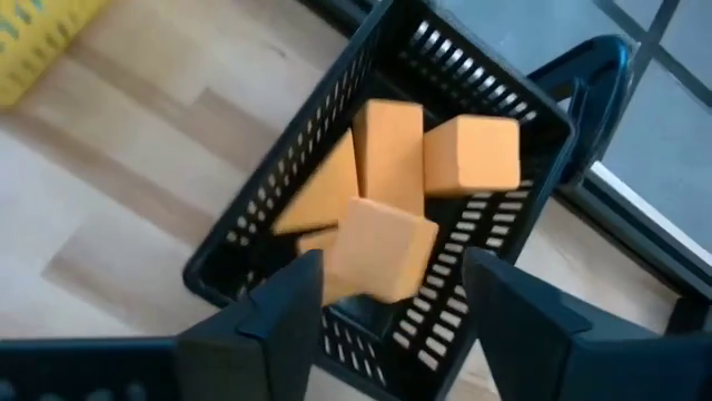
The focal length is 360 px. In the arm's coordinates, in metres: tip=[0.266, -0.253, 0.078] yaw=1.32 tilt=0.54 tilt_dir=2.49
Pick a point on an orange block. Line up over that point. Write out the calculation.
Orange block: at (378, 251)
Going straight down, the gripper lands at: (376, 260)
Error right in the picture ≈ 0.001 m
Error up in the picture ≈ 0.003 m
Picture right, in the arm's axes = (cos(yaw), sin(yaw)) = (cos(1.32), sin(1.32)) = (0.248, 0.969)
Picture up, in the arm's axes = (-sin(yaw), cos(yaw)) = (-0.969, 0.248)
Move = error right * picture right + error up * picture up = 0.001 * (0.248, 0.969) + 0.003 * (-0.969, 0.248) = (-0.003, 0.002) m
New position = tip + move = (0.266, -0.253) + (-0.003, 0.002) = (0.263, -0.251) m
Length of the move = sqrt((-0.003)^2 + 0.002^2) = 0.004 m
Already lined up (within 0.02 m)? 0.004 < 0.02, so yes
